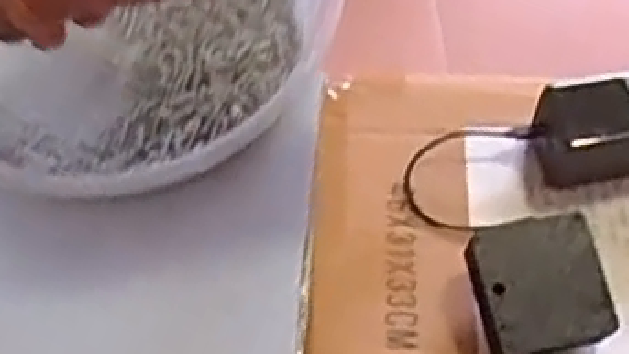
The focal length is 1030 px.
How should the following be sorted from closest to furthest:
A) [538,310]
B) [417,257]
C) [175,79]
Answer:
[175,79] → [538,310] → [417,257]

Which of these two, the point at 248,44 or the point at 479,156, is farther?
the point at 479,156

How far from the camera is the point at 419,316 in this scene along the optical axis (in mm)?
637

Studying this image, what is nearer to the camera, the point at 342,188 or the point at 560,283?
the point at 560,283

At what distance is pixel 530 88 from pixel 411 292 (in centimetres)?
17.3

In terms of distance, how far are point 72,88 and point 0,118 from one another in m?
0.030

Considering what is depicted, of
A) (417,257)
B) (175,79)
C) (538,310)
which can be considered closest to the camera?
(175,79)

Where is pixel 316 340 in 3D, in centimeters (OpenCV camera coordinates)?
(0.1, 10.0, 62.4)

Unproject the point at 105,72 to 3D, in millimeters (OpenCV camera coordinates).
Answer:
(-85, -42, 425)

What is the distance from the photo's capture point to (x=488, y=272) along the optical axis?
600 millimetres

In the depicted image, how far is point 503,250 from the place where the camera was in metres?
0.602

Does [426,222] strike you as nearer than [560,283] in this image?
No

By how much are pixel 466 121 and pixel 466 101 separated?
0.60 inches

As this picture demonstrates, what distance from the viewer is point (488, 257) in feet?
1.973

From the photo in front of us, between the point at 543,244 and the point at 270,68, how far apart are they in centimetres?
25.7

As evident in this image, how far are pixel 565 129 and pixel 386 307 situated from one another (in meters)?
0.164

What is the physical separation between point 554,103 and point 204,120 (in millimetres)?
331

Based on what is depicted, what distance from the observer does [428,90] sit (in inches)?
28.14

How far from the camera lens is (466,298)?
639 mm

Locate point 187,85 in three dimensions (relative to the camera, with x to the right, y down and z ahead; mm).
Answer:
(-50, -37, 417)

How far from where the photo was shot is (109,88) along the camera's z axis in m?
0.423

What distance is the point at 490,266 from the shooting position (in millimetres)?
600

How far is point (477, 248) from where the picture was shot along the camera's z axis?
605 millimetres
